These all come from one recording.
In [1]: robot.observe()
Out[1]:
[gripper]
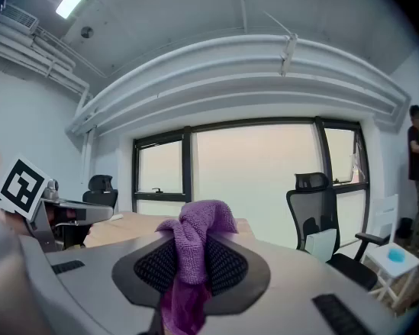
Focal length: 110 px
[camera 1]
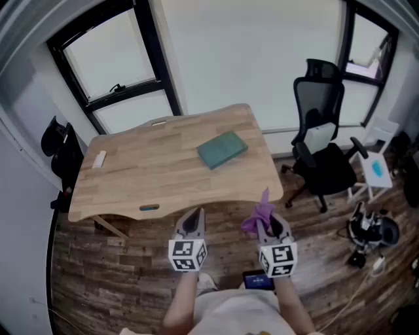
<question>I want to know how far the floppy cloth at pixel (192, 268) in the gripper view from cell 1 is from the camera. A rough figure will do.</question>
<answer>roughly 7 cm</answer>
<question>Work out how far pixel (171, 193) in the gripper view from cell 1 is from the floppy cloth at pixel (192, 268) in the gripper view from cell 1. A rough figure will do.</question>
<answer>roughly 138 cm</answer>
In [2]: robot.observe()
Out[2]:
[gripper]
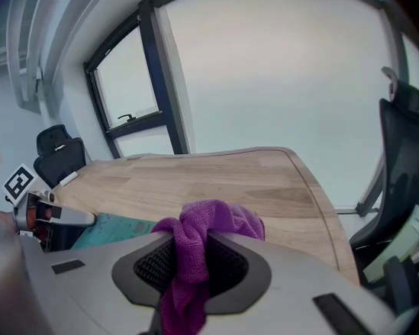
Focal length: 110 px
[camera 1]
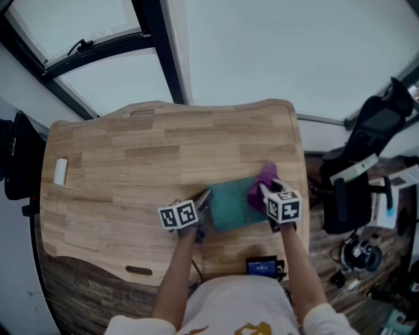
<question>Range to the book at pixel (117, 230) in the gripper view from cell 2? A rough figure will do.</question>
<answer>roughly 13 cm</answer>
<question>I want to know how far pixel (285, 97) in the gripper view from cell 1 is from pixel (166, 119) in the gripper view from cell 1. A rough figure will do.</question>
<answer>roughly 123 cm</answer>
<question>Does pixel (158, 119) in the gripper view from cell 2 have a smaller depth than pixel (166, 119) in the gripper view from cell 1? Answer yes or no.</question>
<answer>yes</answer>
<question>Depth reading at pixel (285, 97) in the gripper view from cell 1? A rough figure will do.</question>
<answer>roughly 93 cm</answer>
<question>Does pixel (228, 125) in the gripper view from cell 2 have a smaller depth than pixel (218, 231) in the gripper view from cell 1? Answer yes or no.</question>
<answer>no</answer>
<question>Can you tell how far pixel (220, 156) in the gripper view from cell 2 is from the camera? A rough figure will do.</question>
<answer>roughly 37 cm</answer>
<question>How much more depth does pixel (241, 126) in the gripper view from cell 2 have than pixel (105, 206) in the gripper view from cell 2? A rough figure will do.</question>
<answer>roughly 47 cm</answer>
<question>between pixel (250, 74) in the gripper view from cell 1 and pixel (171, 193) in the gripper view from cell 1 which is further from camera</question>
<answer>pixel (171, 193) in the gripper view from cell 1</answer>
